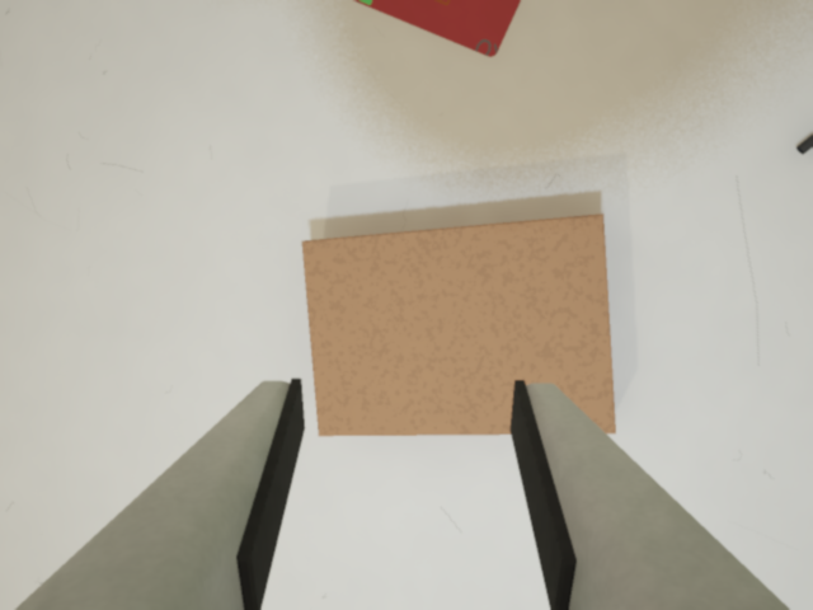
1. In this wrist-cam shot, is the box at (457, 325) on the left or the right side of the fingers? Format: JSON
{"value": "right"}
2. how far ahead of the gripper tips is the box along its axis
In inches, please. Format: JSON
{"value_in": 6.8}
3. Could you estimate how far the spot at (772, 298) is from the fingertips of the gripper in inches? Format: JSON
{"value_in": 9.5}
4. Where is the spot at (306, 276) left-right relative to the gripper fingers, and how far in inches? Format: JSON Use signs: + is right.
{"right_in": -1.9}
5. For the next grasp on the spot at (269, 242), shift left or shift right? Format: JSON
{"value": "left"}
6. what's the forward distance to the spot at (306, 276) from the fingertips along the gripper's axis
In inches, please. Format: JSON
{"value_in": 7.7}
